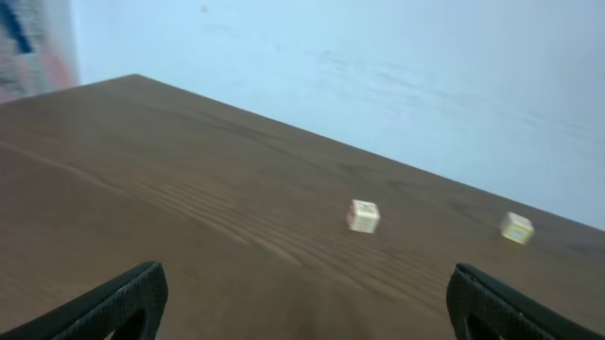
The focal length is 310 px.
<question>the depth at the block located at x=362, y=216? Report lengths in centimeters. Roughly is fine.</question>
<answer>about 39 cm</answer>
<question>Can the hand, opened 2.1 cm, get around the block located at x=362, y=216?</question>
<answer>nope</answer>
